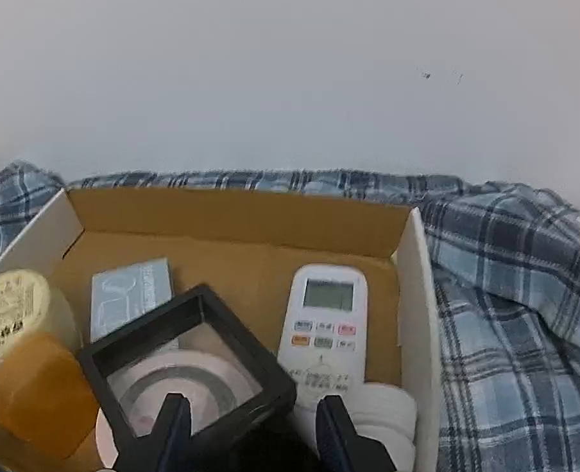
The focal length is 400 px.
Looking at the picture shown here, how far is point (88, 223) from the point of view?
0.267m

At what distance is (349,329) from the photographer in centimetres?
18.2

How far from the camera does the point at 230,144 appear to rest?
1.069 feet

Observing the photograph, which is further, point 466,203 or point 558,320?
point 466,203

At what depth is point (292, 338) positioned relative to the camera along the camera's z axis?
0.179 meters

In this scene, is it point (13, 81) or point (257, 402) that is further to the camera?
point (13, 81)

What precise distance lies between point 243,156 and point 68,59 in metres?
0.179

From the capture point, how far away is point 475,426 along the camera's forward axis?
15.7 centimetres

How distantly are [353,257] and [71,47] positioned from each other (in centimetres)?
28.4

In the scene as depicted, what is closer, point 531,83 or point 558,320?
point 558,320

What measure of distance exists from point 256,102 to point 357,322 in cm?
19.5

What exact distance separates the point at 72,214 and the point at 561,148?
0.402 m

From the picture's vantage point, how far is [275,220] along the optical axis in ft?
0.786

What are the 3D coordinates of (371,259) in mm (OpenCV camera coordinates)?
(50, 13, 240)

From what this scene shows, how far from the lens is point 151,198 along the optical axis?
0.246 meters

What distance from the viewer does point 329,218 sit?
0.232 meters

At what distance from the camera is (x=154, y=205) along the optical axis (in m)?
0.249

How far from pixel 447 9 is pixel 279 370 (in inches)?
10.46

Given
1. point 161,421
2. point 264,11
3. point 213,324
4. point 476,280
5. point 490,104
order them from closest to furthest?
point 161,421, point 213,324, point 476,280, point 264,11, point 490,104

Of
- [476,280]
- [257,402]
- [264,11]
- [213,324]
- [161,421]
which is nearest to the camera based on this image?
[161,421]

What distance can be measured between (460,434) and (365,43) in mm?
256

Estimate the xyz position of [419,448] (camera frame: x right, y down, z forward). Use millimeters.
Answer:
(47, 71, 117)

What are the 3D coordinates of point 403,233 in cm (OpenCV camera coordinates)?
(6.7, -0.3, 22.5)
